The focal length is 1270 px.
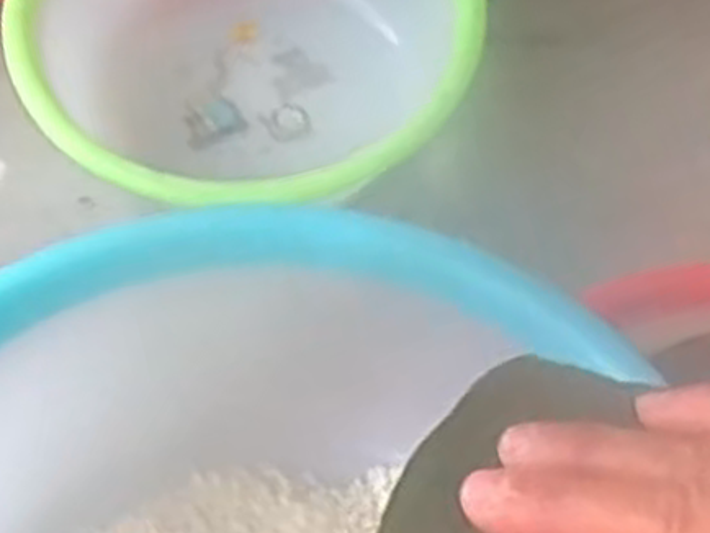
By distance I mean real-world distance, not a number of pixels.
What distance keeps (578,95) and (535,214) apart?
0.425 ft

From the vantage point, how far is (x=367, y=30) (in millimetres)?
1163

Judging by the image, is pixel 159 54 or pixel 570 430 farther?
pixel 159 54

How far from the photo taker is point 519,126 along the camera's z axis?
1075 mm

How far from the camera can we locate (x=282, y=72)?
116.5cm

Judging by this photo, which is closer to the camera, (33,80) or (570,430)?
(570,430)

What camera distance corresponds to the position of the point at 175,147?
1.11 metres

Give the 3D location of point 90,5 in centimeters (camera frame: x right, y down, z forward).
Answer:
(-22.8, -22.5, 110.1)

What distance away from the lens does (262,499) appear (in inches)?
23.51

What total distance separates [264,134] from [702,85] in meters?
0.39

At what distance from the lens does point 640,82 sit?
3.698 ft

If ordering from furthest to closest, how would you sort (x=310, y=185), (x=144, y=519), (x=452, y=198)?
(x=452, y=198) → (x=310, y=185) → (x=144, y=519)

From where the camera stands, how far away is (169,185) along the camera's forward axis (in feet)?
3.08

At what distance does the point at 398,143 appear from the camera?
100.1 centimetres

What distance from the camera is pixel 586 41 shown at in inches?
45.42

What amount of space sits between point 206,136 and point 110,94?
9.6 centimetres

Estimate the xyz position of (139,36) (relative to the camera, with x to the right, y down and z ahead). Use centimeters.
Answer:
(-19.1, -20.3, 113.0)

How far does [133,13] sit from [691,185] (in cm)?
50.3

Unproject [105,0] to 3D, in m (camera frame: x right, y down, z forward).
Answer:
(-0.216, -0.230, 1.107)

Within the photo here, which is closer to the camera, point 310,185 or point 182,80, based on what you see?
point 310,185

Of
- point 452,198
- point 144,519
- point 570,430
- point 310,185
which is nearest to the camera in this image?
point 570,430

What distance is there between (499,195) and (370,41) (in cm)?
20.8

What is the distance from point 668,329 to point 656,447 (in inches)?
23.18
